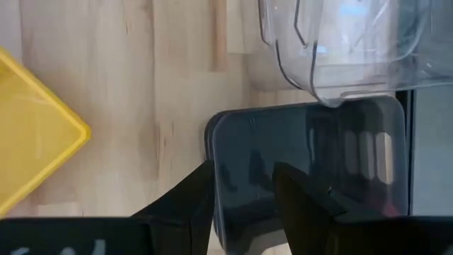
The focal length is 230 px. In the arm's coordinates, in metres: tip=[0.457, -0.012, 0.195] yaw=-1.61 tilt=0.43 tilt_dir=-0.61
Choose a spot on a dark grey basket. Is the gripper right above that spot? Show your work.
Dark grey basket: pixel (304, 163)
Where the gripper would land: (197, 142)
Offset right in the picture ~ 0.148 m
Offset up in the picture ~ -0.029 m
Picture right, in the arm's axes = (cos(yaw), sin(yaw)) = (cos(-1.61), sin(-1.61)) = (-0.039, -0.999)
Picture up, in the arm's axes = (-sin(yaw), cos(yaw)) = (0.999, -0.039)
Move = offset right * picture right + offset up * picture up = 0.148 * (-0.039, -0.999) + (-0.029) * (0.999, -0.039) = (-0.035, -0.147) m
Goal = tip + move = (0.457, -0.012) + (-0.035, -0.147) = (0.422, -0.159) m
Length of the move = sqrt((-0.035)**2 + (-0.147)**2) = 0.151 m
Lined up (within 0.02 m)? 0.151 >= 0.02, so no
